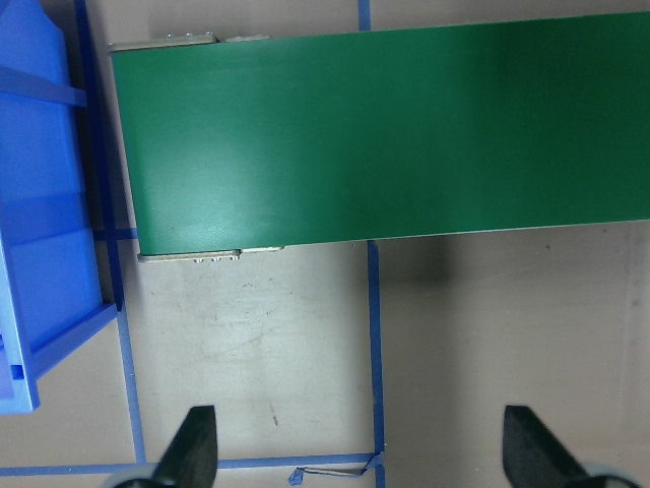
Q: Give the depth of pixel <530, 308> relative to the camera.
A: 44.6cm.
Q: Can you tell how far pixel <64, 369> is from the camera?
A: 45.8cm.
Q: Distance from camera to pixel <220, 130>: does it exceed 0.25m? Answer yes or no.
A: Yes.
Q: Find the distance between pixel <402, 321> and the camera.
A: 44.9cm.
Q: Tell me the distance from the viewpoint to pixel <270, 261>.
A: 43.9cm.
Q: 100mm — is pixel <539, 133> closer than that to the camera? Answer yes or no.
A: No.
